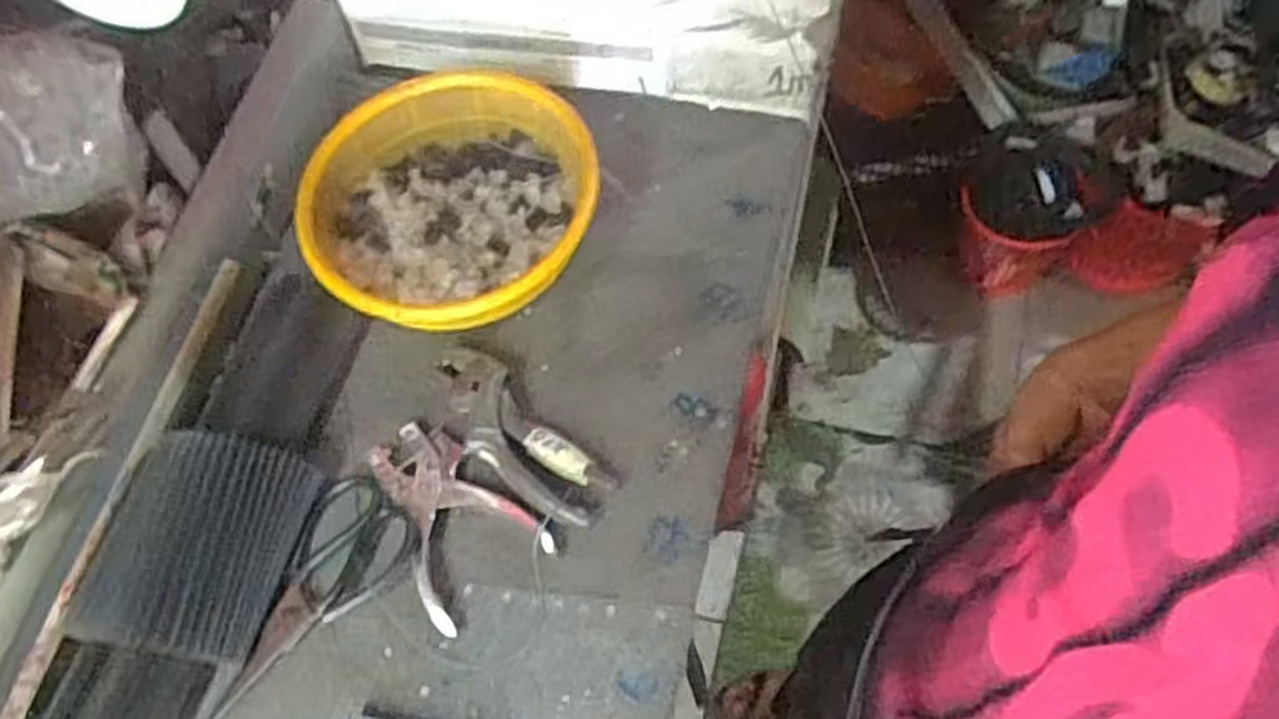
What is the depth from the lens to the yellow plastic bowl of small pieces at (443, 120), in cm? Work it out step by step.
Edge pixels: (295, 200), (598, 200)
True size across the view ≈ 24.0 cm
Size in the image = 598 − 295 = 303 px
Focal length ≈ 910 px
Distance from the camera = focal length × true size / size in the image = 910 × 24.0 / 303 = 72.1 cm
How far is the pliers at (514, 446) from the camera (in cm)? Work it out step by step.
Edge pixels: (440, 358), (597, 514)
True size across the view ≈ 16.3 cm
Size in the image = √((597 − 440)² + (514 − 358)²) = 221 px
Distance from the camera = focal length × true size / size in the image = 910 × 16.3 / 221 = 67.1 cm
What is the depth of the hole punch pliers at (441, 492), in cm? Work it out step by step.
Edge pixels: (407, 423), (452, 638)
True size across the view ≈ 15.9 cm
Size in the image = √((452 − 407)² + (638 − 423)²) = 220 px
Distance from the camera = focal length × true size / size in the image = 910 × 15.9 / 220 = 65.8 cm
